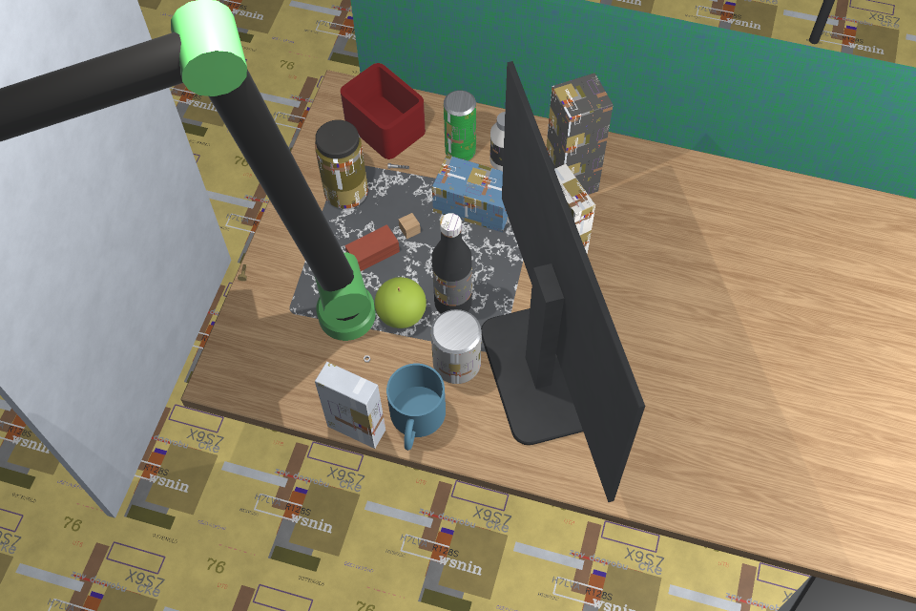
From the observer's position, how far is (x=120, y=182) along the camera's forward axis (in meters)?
2.137

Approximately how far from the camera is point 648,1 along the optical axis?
3226mm

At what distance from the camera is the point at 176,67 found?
1182mm

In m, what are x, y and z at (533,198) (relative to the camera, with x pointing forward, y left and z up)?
(1.518, -0.102, 0.145)

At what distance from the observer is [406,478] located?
253.5 cm

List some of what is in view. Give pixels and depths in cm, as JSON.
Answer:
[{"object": "box", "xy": [351, 405], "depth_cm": 156.1}, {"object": "bin", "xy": [385, 107], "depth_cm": 198.2}]

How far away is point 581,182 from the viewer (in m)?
1.849

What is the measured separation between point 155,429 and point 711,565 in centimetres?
129.0

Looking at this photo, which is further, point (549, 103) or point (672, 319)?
point (549, 103)

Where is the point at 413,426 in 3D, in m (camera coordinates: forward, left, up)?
(1.645, 0.065, -0.177)

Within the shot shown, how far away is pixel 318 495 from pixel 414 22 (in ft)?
3.497

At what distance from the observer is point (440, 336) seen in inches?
64.55

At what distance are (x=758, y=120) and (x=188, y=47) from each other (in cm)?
123.1

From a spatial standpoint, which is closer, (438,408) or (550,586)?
(438,408)

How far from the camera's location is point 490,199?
1.800 m

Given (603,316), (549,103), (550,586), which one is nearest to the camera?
(603,316)

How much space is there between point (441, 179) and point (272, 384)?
424 millimetres

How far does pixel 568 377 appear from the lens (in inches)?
62.18
